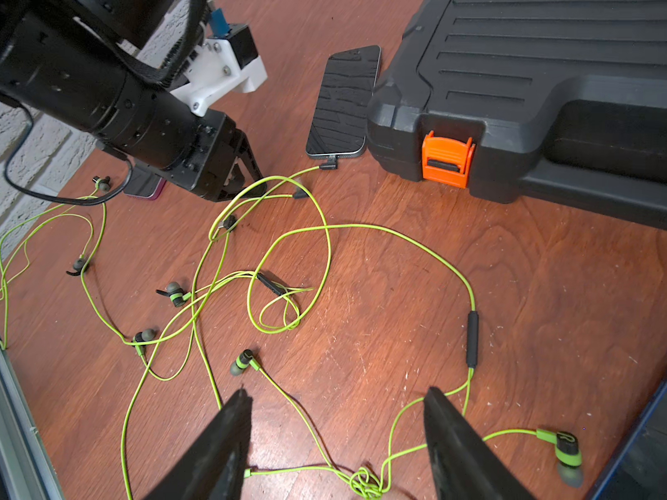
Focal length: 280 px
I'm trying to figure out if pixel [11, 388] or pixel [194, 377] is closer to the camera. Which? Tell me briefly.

Looks like pixel [194, 377].

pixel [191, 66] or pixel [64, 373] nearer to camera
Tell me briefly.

Pixel [191, 66] is nearer.

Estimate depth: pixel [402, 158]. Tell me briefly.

It's roughly 224 mm from the lens.

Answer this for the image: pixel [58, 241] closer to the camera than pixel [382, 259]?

no

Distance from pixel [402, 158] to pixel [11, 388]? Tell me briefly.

Straight line: 511 mm.

